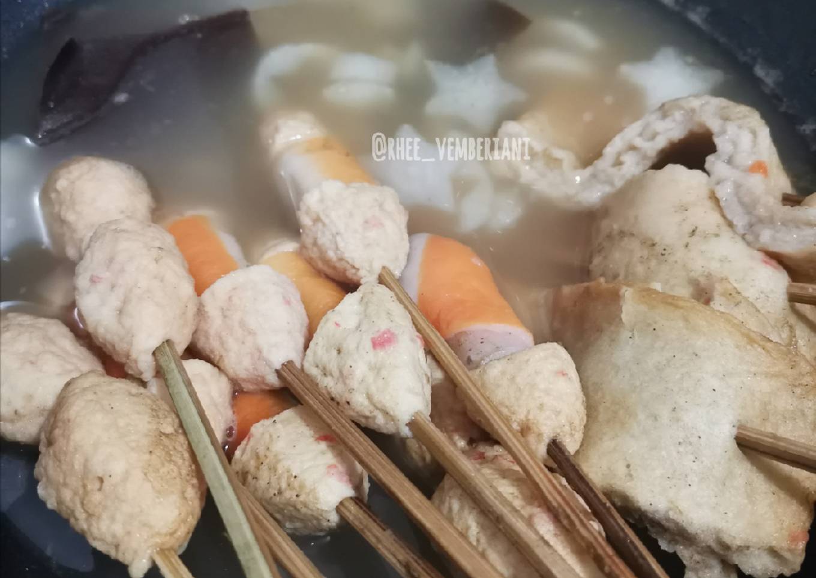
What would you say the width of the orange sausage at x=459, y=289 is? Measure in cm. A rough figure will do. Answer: around 2cm
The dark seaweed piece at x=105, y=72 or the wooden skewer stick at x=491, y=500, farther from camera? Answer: the dark seaweed piece
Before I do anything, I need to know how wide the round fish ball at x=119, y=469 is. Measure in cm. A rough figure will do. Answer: around 4cm
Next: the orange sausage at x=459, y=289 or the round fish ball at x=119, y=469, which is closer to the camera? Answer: the round fish ball
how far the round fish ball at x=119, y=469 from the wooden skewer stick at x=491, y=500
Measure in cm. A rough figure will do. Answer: around 7cm
